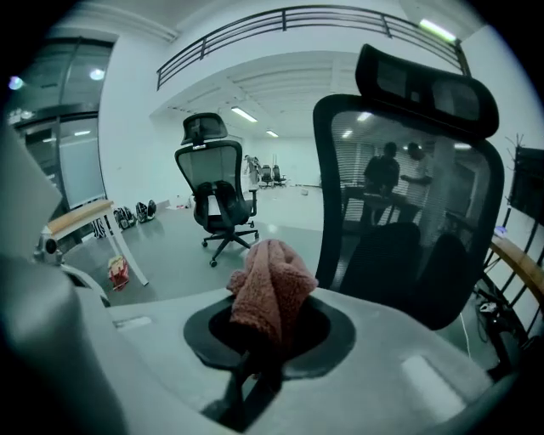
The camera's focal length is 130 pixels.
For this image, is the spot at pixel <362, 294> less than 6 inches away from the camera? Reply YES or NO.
NO
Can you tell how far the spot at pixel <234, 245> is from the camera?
54.9 inches
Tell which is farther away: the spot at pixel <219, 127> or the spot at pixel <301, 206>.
the spot at pixel <301, 206>
